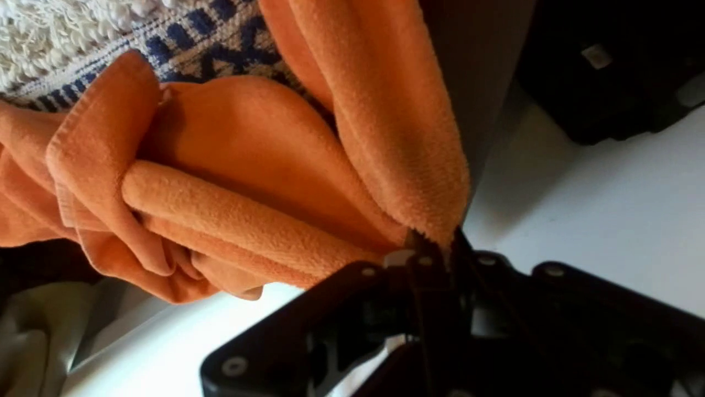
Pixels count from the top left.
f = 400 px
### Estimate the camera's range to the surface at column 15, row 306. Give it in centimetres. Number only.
118.6

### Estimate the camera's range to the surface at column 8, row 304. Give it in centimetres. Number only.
119.1

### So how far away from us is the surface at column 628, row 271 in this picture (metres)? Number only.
0.553

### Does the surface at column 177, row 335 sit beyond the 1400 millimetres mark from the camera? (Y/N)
N

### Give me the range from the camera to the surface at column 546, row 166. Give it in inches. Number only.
28.2

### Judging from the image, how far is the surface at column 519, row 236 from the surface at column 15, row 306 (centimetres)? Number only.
139.4

